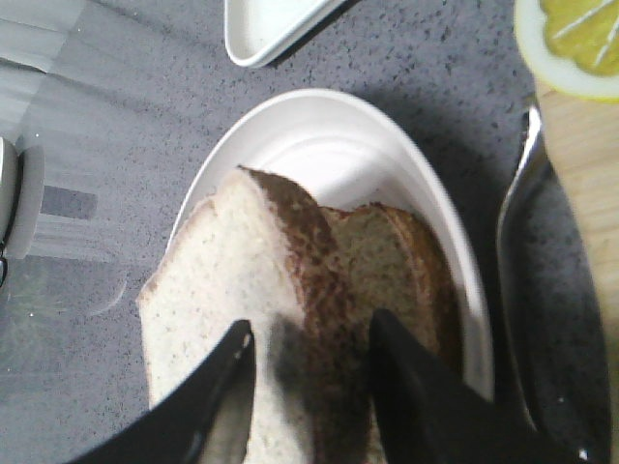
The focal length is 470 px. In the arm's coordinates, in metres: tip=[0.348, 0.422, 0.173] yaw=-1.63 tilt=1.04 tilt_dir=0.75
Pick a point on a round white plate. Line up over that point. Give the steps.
Round white plate: at (325, 139)
Where the gripper would land: (318, 351)
Gap right in the image ≈ -0.040 m
Gap up in the image ≈ 0.084 m
Image right, in the arm's axes = (cos(yaw), sin(yaw)) = (cos(-1.63), sin(-1.63)) = (-0.059, -0.998)
Image up, in the arm's axes = (-sin(yaw), cos(yaw)) = (0.998, -0.059)
Move = gap right · image right + gap up · image up = -0.040 · (-0.059, -0.998) + 0.084 · (0.998, -0.059) = (0.086, 0.035) m
Goal = tip + move = (0.348, 0.422) + (0.086, 0.035) = (0.434, 0.457) m
Length of the move = √(0.086² + 0.035²) = 0.093 m
Already lined up (within 0.02 m)? 0.093 ≥ 0.02, so no
